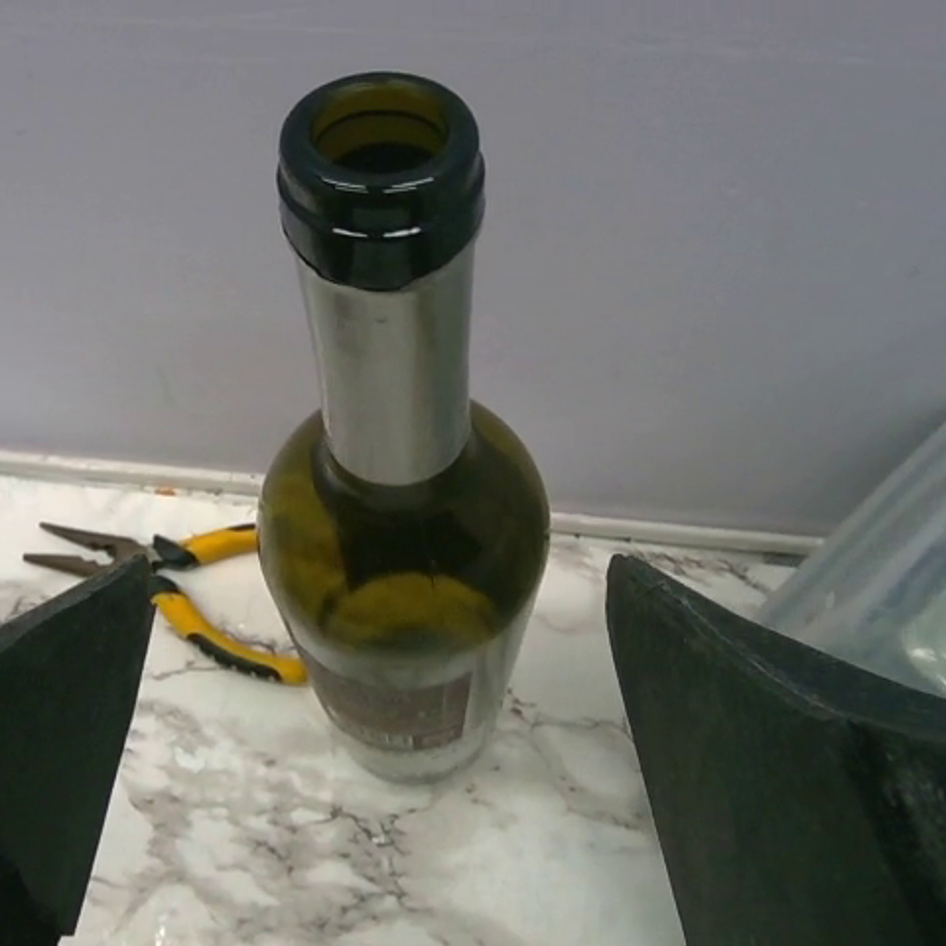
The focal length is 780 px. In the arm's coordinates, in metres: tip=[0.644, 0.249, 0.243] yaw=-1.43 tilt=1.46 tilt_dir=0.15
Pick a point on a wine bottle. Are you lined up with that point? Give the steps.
Wine bottle: at (403, 501)
Where the gripper would land, going straight down: (388, 666)
Error right in the image ≈ 0.005 m
Error up in the image ≈ 0.017 m
Image right, in the arm's axes = (cos(yaw), sin(yaw)) = (cos(-1.43), sin(-1.43)) = (0.140, -0.990)
Image up, in the arm's axes = (-sin(yaw), cos(yaw)) = (0.990, 0.140)
Move = error right · image right + error up · image up = 0.005 · (0.140, -0.990) + 0.017 · (0.990, 0.140) = (0.018, -0.003) m
Target = tip + move = (0.644, 0.249) + (0.018, -0.003) = (0.662, 0.246) m
Distance to move = √(0.018² + (-0.003)²) = 0.018 m
Lined up (within 0.02 m)? 0.018 < 0.02, so yes
